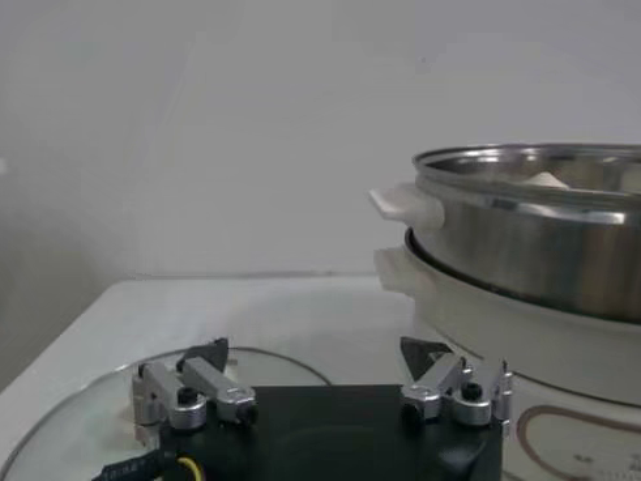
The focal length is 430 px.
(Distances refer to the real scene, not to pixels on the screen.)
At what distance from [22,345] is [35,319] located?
6.2cm

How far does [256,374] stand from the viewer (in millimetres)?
444

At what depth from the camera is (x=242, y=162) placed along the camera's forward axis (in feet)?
2.133

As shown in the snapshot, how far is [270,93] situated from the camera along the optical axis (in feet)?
2.038

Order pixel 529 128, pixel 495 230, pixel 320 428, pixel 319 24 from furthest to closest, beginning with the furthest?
pixel 529 128, pixel 319 24, pixel 495 230, pixel 320 428

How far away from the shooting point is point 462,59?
61.9 cm

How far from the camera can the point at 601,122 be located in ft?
2.158

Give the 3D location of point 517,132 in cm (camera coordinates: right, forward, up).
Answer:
(29.2, 65.5, 16.0)

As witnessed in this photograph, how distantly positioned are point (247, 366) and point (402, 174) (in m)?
0.376

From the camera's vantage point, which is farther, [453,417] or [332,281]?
[332,281]

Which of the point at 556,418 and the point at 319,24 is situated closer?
the point at 556,418

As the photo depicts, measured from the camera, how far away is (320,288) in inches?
26.04

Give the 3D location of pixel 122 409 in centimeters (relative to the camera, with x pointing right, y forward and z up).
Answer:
(-18.9, 39.4, -16.1)

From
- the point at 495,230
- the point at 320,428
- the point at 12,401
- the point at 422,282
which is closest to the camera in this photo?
the point at 320,428

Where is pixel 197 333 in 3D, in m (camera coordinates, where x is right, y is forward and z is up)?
(-0.155, 0.530, -0.117)

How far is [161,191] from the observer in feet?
2.159

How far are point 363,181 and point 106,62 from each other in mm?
414

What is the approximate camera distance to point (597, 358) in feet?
0.872

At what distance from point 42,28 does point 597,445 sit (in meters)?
0.771

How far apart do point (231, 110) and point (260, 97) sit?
46 millimetres

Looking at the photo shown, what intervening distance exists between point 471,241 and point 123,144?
54.3 cm

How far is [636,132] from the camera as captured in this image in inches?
26.23

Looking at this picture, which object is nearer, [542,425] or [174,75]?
[542,425]
